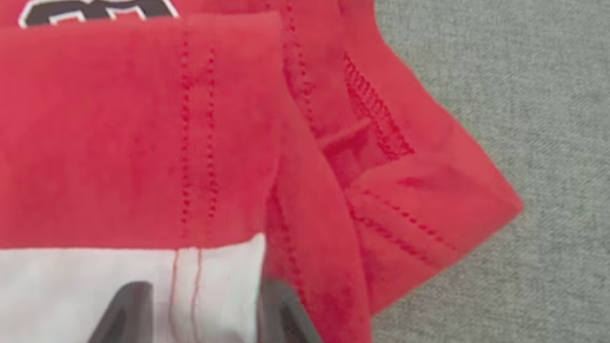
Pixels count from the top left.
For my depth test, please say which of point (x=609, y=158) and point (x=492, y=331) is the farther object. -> point (x=609, y=158)
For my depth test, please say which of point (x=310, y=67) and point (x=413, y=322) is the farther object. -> point (x=310, y=67)
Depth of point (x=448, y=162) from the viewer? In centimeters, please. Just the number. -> 13.6
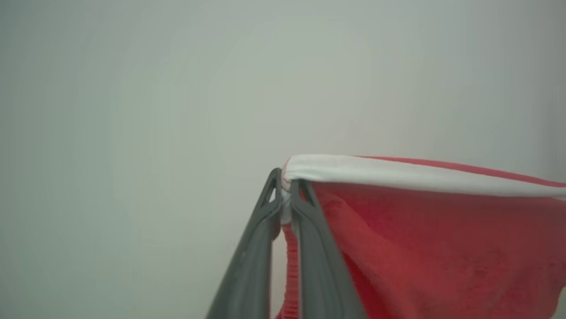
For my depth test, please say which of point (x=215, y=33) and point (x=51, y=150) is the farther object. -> point (x=215, y=33)
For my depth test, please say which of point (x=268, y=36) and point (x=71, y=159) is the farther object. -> point (x=268, y=36)
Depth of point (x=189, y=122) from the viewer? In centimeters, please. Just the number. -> 28.4
